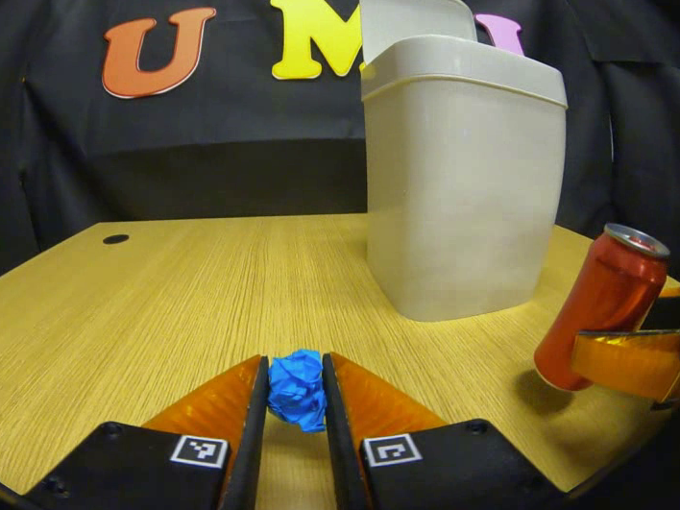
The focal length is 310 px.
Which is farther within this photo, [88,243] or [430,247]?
[88,243]

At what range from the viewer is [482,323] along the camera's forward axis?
0.296 meters

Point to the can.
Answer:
(600, 301)

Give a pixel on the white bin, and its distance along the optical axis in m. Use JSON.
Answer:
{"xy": [460, 181], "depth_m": 0.227}

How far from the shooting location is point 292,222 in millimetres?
607

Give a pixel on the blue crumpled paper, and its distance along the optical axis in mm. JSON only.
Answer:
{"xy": [297, 389], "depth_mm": 124}

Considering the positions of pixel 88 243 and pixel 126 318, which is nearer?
pixel 126 318

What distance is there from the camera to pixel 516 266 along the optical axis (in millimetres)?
284

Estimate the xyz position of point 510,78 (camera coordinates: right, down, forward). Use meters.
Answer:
(0.150, -0.160, 0.186)

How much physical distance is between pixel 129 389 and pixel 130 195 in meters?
0.570

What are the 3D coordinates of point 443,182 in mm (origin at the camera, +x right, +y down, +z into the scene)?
(84, -64, 230)

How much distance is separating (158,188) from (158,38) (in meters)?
0.414

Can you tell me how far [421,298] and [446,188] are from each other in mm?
119

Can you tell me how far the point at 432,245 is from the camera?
25.9 cm

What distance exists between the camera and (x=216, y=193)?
61.2cm

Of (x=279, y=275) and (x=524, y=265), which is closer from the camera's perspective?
(x=524, y=265)

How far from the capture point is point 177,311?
0.298m

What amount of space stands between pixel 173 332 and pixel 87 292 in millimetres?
178

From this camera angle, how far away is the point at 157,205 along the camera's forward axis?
59.2 centimetres

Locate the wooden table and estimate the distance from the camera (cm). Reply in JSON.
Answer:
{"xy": [149, 305], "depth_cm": 29.9}

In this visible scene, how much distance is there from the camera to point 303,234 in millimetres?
542
